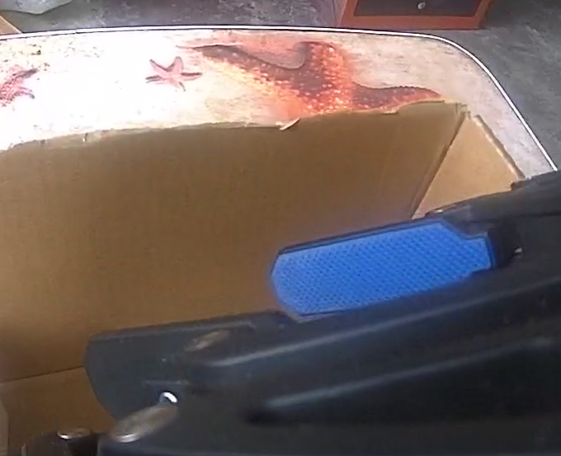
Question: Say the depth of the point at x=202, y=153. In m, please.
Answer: Approx. 0.169 metres.

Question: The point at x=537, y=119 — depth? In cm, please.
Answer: Approx. 124.1 centimetres.

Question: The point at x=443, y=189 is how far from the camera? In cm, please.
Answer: Approx. 21.1 centimetres.

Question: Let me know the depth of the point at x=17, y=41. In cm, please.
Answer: Approx. 34.9 centimetres.

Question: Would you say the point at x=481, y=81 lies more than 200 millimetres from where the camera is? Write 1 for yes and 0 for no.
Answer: 1

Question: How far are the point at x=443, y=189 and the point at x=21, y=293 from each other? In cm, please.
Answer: Approx. 14.7 centimetres.

